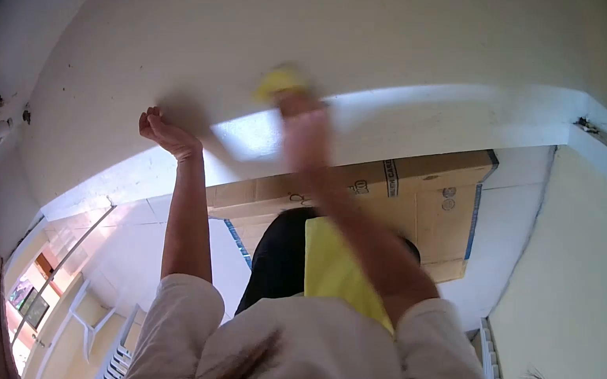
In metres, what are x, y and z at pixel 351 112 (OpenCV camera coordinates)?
(0.070, -0.116, 0.344)

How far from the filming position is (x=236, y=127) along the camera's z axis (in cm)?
39.4

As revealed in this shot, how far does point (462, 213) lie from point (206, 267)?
55.2 cm

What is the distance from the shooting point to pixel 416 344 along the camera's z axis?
0.185 m

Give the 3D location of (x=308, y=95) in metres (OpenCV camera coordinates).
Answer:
(0.006, -0.135, 0.331)

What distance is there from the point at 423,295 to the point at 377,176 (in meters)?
0.228

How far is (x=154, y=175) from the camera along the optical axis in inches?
19.56

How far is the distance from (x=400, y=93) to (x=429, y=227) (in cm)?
35.3

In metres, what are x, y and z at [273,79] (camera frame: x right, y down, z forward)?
(-0.045, -0.163, 0.334)

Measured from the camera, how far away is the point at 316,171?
1.227 ft

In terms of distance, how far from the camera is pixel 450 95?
0.305 metres

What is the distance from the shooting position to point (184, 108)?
0.407 m

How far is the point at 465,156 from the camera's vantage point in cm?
36.0

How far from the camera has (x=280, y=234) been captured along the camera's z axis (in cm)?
52.5

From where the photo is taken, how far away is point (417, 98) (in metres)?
0.318
